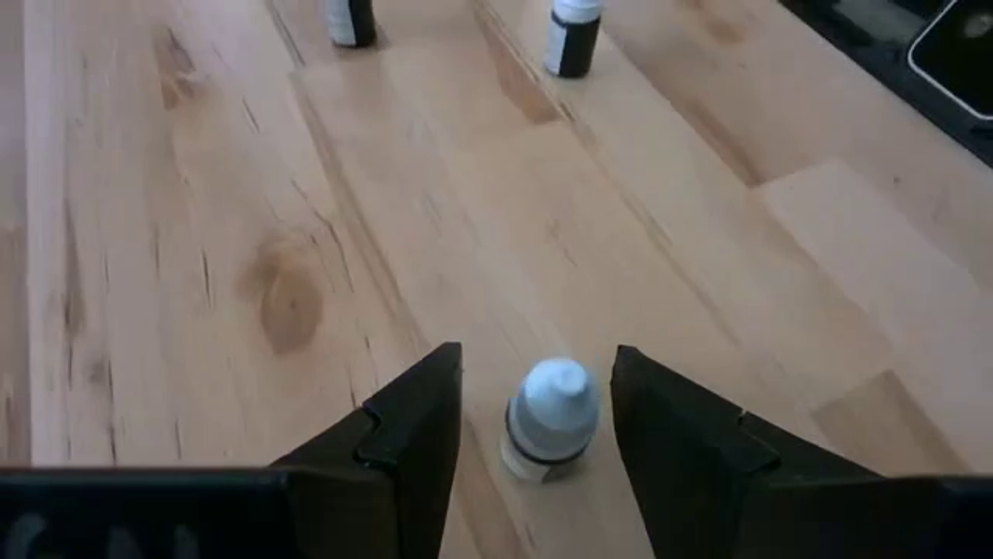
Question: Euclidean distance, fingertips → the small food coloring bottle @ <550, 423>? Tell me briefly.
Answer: Measured from the fingertips, the small food coloring bottle @ <550, 423> is 0.017 m away.

